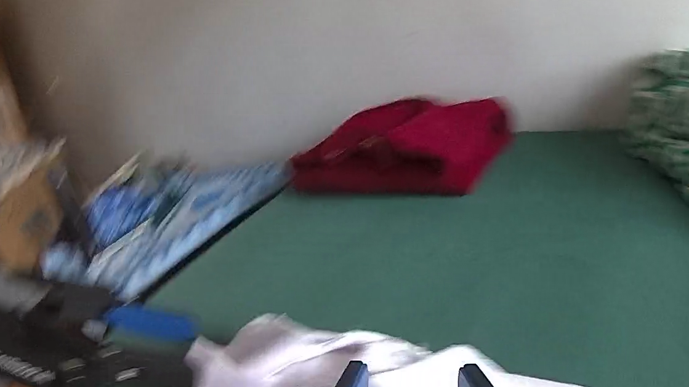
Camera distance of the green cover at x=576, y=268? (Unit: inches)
13.3 in
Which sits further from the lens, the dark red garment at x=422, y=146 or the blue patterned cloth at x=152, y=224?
The blue patterned cloth
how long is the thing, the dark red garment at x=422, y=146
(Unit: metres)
0.247 m
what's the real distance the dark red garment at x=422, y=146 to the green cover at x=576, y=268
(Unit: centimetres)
22.0 cm
